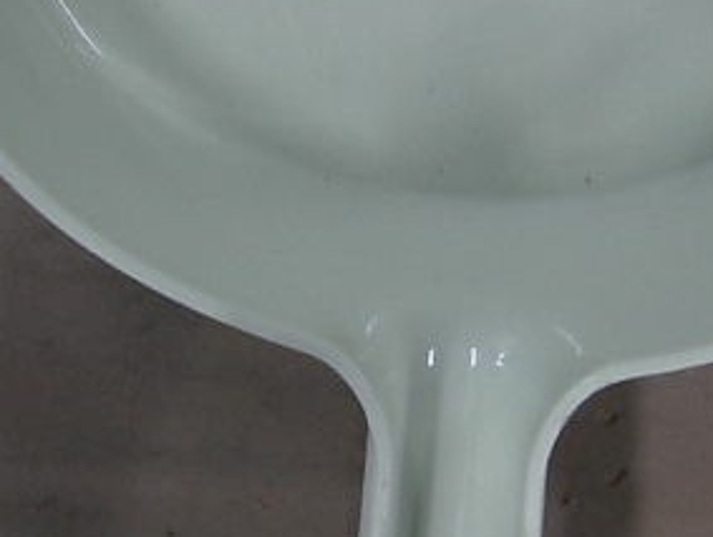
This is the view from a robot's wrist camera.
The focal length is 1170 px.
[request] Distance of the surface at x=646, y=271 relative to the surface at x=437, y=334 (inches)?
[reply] 1.8 in
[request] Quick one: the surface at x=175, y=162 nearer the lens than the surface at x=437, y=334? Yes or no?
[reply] No
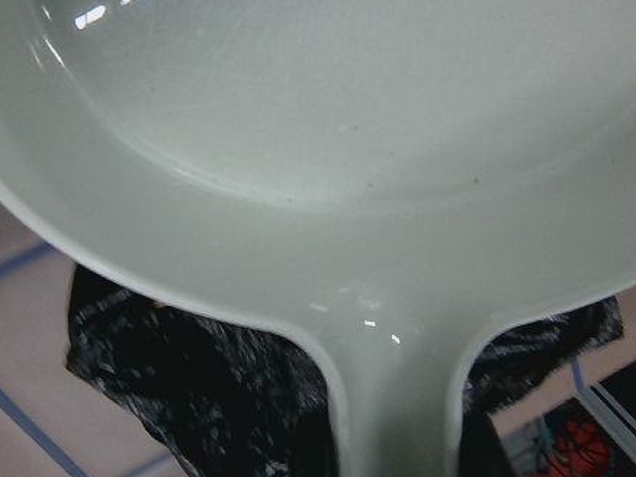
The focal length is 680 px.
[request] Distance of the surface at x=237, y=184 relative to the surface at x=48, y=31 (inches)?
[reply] 2.8 in
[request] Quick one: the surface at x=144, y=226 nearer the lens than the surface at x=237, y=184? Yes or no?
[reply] Yes
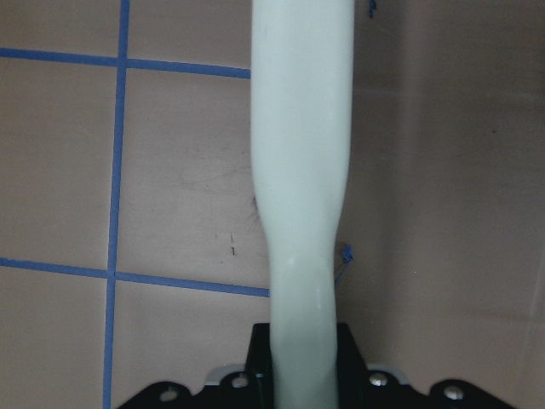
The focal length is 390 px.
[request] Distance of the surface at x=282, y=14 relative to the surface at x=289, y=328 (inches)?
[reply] 4.4 in
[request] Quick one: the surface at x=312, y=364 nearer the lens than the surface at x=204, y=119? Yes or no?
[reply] Yes
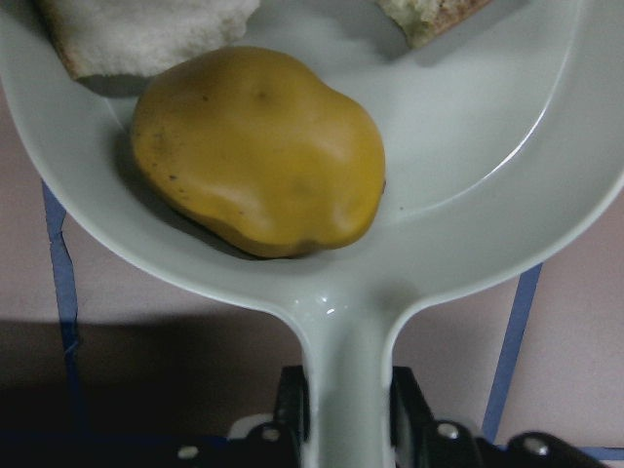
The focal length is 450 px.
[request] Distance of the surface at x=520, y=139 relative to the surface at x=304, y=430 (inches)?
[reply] 5.6 in
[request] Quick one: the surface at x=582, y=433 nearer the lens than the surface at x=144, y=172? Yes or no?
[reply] No
